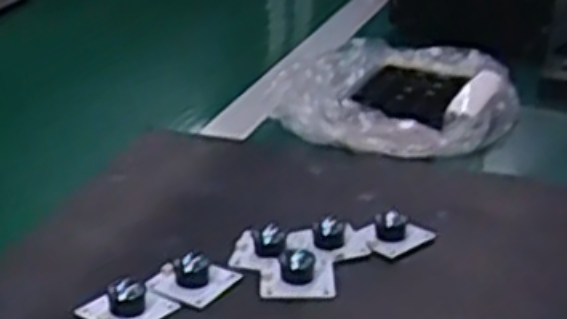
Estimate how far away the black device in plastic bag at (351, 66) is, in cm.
88.1
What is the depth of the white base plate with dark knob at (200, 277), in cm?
59.7
